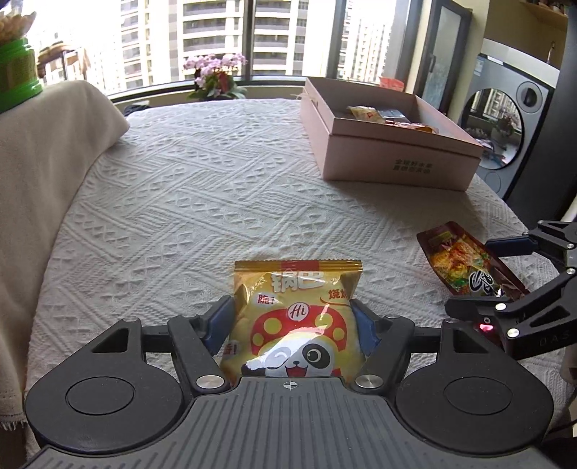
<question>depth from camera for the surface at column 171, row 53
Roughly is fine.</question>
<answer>155 cm</answer>
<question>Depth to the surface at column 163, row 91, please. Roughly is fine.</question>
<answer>161 cm</answer>
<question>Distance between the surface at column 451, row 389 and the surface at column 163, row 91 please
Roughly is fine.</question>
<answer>214 cm</answer>
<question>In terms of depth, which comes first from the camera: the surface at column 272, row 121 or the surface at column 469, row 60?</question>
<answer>the surface at column 272, row 121</answer>
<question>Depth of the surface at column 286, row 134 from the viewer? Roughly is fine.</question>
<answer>34 cm</answer>
